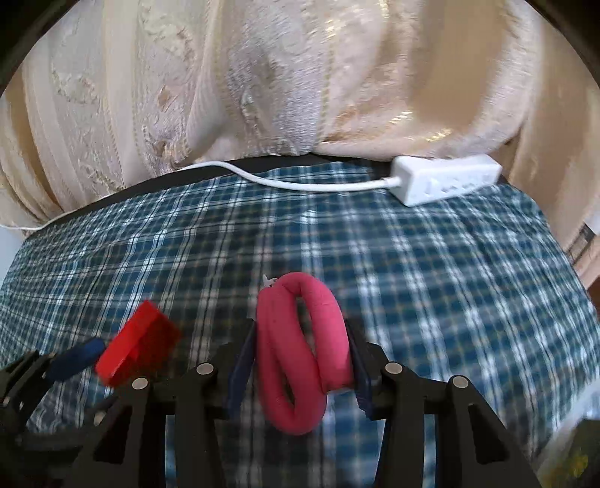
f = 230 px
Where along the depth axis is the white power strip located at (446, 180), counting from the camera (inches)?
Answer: About 7.9 in.
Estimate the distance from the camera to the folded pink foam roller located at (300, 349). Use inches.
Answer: About 3.8 in.
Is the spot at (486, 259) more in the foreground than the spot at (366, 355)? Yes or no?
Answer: No.
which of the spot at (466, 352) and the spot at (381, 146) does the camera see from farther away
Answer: The spot at (381, 146).
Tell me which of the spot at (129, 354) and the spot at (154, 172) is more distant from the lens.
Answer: The spot at (154, 172).
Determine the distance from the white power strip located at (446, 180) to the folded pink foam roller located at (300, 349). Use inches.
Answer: About 8.9 in.
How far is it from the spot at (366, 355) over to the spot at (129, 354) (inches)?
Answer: About 5.1 in.
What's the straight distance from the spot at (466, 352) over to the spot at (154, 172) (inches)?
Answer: About 16.9 in.
